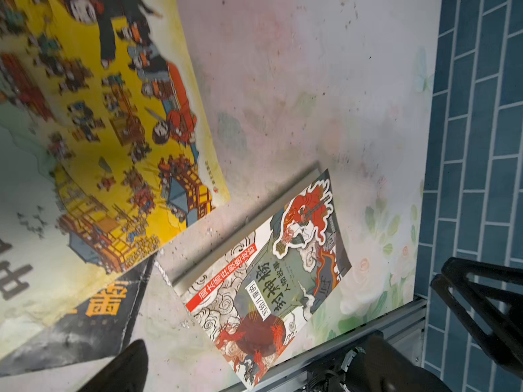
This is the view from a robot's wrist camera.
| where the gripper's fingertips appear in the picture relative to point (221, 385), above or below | above |
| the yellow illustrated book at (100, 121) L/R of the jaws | left |
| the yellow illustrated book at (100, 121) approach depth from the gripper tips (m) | 0.101 |
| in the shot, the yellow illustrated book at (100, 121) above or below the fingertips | above |
